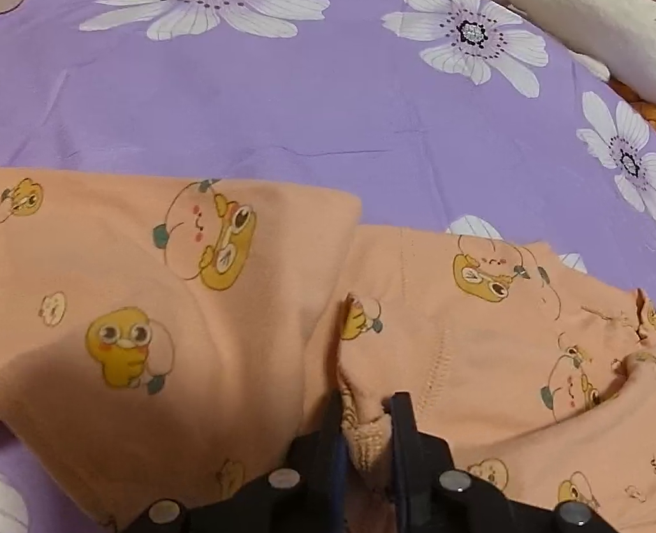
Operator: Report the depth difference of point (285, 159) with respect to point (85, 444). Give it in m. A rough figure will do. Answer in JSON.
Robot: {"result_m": 0.11}
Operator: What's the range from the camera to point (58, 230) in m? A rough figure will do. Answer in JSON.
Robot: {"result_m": 0.13}
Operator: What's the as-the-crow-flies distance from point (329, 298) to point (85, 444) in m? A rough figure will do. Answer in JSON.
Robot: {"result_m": 0.09}
